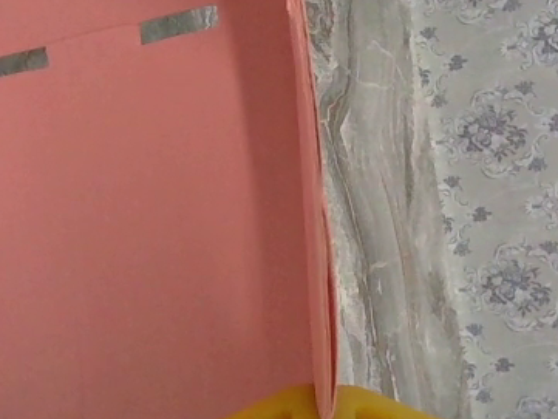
The range from the camera to point (203, 129) is thirteen centimetres.
Point (36, 22) lies at roughly fourteen centimetres from the camera.
From the lens, point (186, 339) is about thirteen centimetres away.
The nearer to the camera, of point (274, 285) and point (28, 345), is point (274, 285).
Point (87, 268) appears at a camera distance of fourteen centimetres.
By my estimate, point (84, 314) is fourteen centimetres from the camera.
